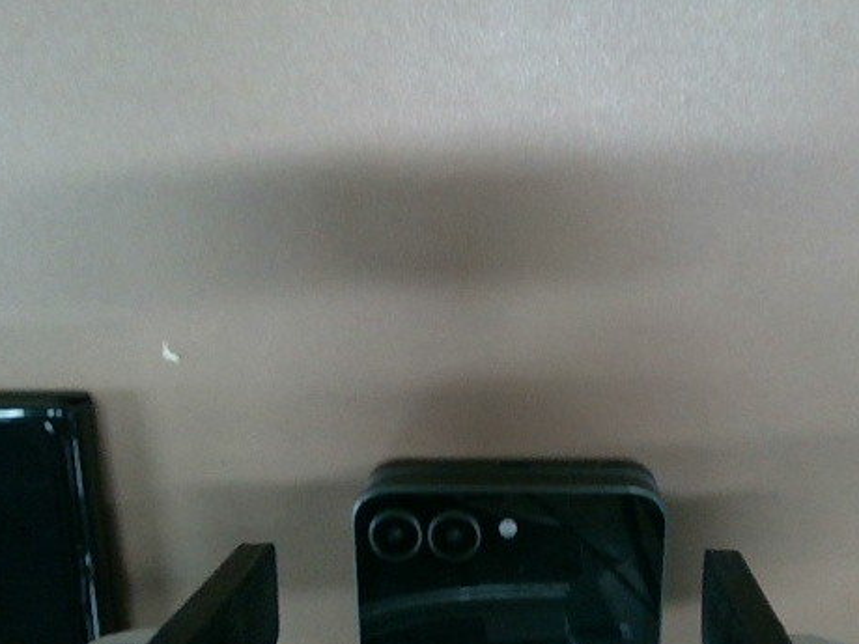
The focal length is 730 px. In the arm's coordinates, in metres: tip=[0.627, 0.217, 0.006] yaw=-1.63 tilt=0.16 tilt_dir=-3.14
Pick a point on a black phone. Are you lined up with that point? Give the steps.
Black phone: at (510, 594)
Going straight down, the gripper lands at: (492, 565)
Error right in the image ~ 0.003 m
Error up in the image ~ -0.008 m
Image right, in the arm's axes = (cos(yaw), sin(yaw)) = (cos(-1.63), sin(-1.63)) = (-0.059, -0.998)
Image up, in the arm's axes = (-sin(yaw), cos(yaw)) = (0.998, -0.059)
Move = error right * image right + error up * image up = 0.003 * (-0.059, -0.998) + (-0.008) * (0.998, -0.059) = (-0.008, -0.003) m
New position = tip + move = (0.627, 0.217) + (-0.008, -0.003) = (0.619, 0.214) m
Length of the move = sqrt((-0.008)**2 + (-0.003)**2) = 0.009 m
Lined up (within 0.02 m)? 0.009 < 0.02, so yes
